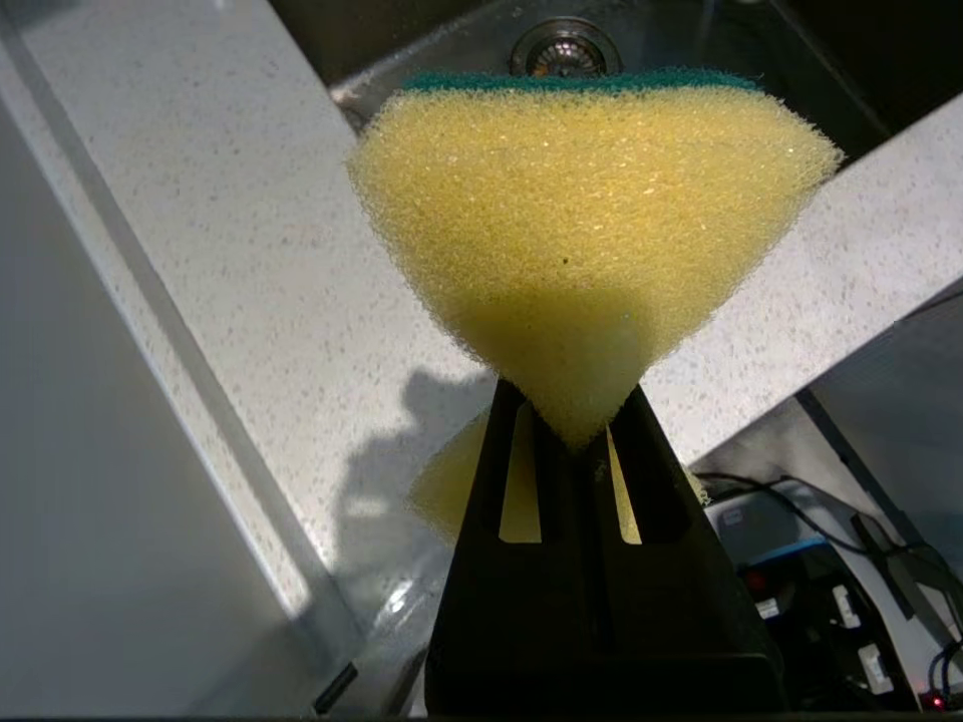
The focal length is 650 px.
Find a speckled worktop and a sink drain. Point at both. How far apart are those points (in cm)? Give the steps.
Speckled worktop: at (198, 220), depth ≈ 40.7 cm
Sink drain: at (565, 48), depth ≈ 69.1 cm
Difference in the image plane ≈ 35.5 cm
Depth difference = 69.1 - 40.7 = 28.4 cm
Distance = √(difference in the image plane² + depth difference²) = √(35.5² + 28.4²) = 45.5 cm
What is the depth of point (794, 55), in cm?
69.4
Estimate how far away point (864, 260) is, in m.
0.414
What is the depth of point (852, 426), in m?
1.123
